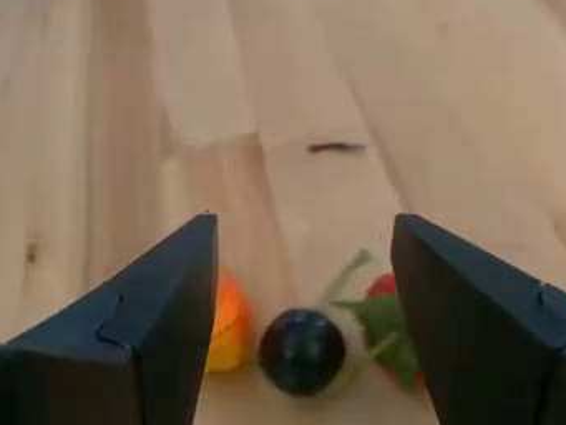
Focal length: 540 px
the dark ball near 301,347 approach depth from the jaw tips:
2.2 cm.
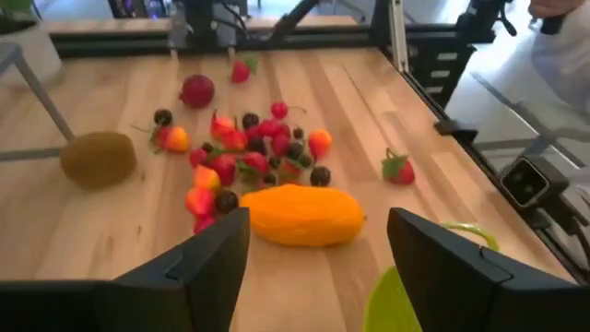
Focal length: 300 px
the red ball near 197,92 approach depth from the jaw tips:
35.0 cm.
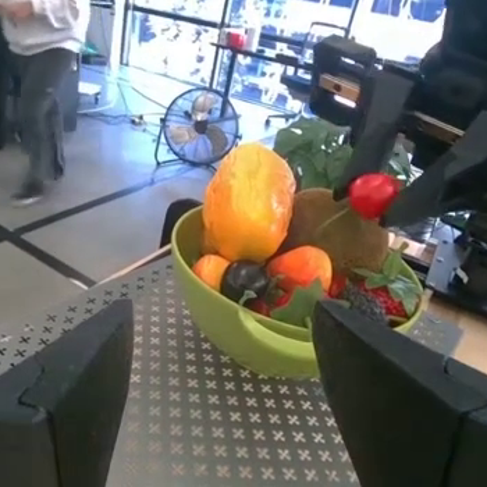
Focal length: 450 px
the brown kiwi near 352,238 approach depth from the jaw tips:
15.4 cm.
